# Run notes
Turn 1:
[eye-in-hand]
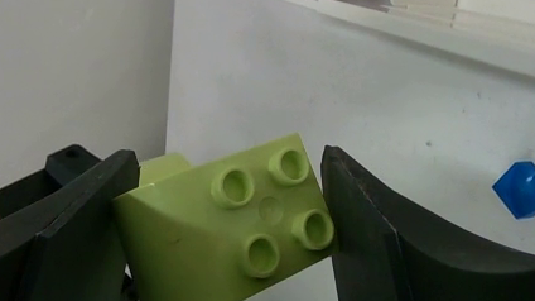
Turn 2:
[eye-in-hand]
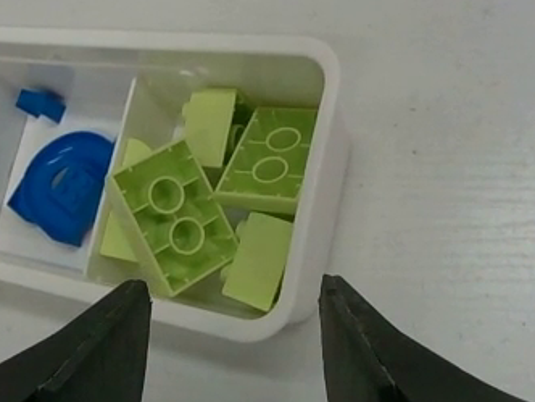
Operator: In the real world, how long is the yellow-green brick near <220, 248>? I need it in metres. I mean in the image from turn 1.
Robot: I make the yellow-green brick near <220, 248> about 0.05 meters.
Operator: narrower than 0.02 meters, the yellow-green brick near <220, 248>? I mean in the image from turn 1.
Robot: no
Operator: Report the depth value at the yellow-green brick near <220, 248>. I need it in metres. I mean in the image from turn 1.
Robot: Estimated at 0.12 meters.
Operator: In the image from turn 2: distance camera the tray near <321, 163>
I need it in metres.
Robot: Looks like 0.19 meters.
